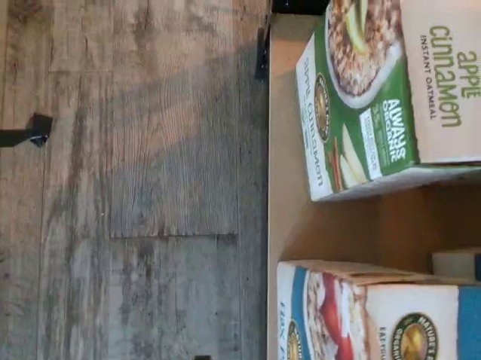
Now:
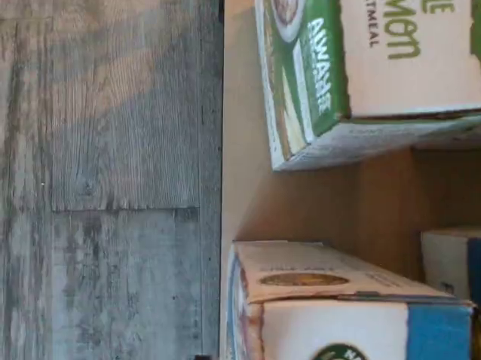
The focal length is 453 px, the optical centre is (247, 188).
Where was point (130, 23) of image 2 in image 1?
[179, 78]
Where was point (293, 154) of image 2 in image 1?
[347, 188]
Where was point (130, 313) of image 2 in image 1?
[178, 328]
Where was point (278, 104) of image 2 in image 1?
[332, 150]
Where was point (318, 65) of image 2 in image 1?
[393, 129]
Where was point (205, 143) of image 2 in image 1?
[243, 179]
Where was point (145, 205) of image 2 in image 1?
[191, 232]
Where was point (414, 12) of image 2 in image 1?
[456, 97]
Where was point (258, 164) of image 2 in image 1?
[299, 197]
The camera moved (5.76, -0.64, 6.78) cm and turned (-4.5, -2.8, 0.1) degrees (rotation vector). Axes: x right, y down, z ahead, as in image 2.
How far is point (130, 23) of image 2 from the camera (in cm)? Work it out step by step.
Match in image 1: (179, 78)
Lens distortion: small
With the camera's turn undone = (179, 78) rotated by (4.5, 2.8, -0.1) degrees = (200, 40)
Shift in x = 200 - 130 = 70 px
Pixels from centre = 200 - 247 = -47 px
Depth = (focal length * move right - pixels from centre * move ahead) / shift = (453 * 5.76 - (-47) * 6.78) / 70 = (2609.28 - (-318.66)) / 70 = 2927.94 / 70 = 41.8 cm
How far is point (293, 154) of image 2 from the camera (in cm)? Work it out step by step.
Match in image 1: (347, 188)
Lens distortion: small
With the camera's turn undone = (347, 188) rotated by (4.5, 2.8, -0.1) degrees = (371, 152)
Shift in x = 371 - 293 = 78 px
Pixels from centre = 371 - 247 = 124 px
Depth = (focal length * move right - pixels from centre * move ahead) / shift = (453 * 5.76 - 124 * 6.78) / 78 = (2609.28 - 840.72) / 78 = 1768.56 / 78 = 22.7 cm
